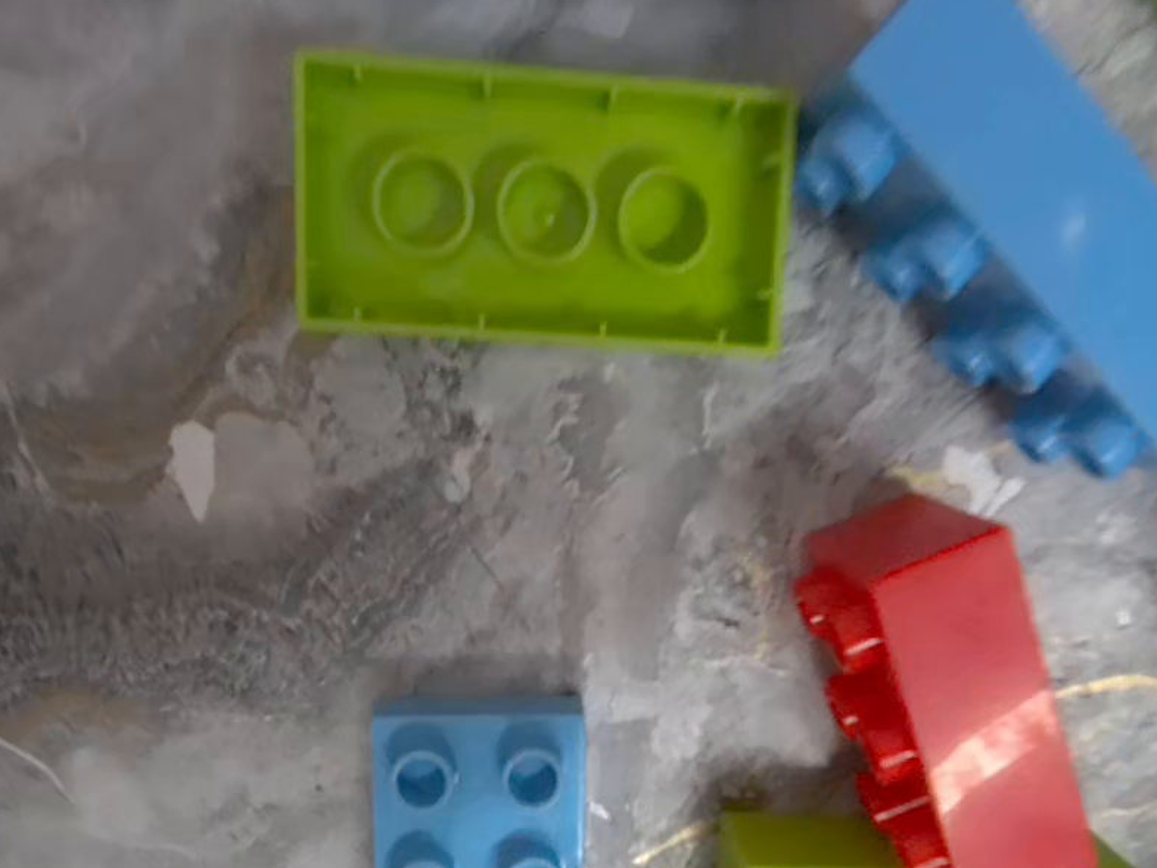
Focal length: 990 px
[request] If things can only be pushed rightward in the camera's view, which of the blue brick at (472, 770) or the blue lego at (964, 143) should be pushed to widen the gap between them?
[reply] the blue lego
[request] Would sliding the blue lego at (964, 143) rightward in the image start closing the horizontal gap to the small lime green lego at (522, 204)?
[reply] no
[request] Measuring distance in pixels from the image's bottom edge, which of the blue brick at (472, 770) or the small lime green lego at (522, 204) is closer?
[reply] the blue brick
